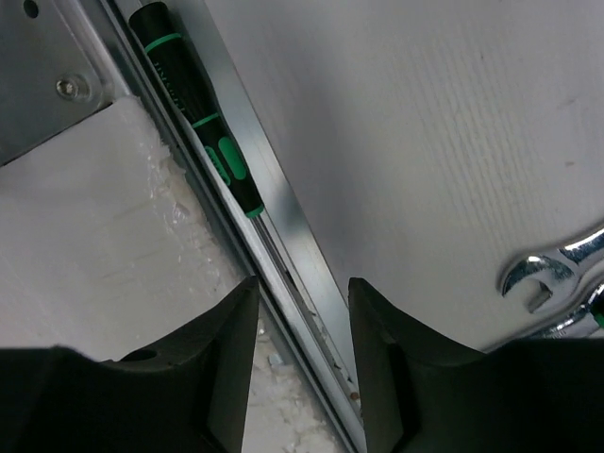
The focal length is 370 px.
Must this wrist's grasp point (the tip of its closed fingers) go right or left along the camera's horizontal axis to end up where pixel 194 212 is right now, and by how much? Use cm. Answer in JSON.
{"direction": "left", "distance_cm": 4.8}

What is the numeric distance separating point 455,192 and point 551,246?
0.048m

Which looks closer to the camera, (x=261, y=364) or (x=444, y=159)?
(x=444, y=159)

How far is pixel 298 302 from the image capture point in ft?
0.613

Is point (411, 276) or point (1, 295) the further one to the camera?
point (1, 295)

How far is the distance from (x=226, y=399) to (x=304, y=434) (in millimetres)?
143

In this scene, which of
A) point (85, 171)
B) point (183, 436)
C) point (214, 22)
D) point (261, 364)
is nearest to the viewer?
point (183, 436)

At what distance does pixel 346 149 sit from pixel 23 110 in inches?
5.29

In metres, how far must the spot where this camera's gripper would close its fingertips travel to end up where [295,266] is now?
0.030

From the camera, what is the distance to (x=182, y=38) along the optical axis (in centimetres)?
15.0

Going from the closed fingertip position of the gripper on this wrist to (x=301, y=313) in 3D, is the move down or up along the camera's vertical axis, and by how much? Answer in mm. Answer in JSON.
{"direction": "down", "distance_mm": 20}

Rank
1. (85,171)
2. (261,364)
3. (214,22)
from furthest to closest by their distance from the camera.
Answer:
(261,364), (85,171), (214,22)

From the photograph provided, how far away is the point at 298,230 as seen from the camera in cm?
17.1

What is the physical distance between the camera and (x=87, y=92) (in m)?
0.146

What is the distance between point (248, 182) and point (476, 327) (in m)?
0.127

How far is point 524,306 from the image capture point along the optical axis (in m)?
0.168

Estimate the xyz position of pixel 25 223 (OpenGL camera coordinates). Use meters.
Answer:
(-0.136, 0.003, -0.178)

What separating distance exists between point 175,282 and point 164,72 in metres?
0.095

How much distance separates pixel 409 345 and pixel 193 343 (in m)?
0.047

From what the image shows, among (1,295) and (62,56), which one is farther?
(1,295)

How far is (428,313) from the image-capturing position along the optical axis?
17.7cm

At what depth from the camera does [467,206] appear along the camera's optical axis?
155 millimetres

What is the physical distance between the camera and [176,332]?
91 millimetres

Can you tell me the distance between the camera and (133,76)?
153mm

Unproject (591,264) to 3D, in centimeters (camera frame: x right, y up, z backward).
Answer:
(12.1, -1.5, -15.6)

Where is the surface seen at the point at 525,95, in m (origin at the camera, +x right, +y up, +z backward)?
(0.081, 0.049, -0.136)

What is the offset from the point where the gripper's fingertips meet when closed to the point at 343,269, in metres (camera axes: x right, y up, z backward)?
(0.019, 0.004, -0.026)
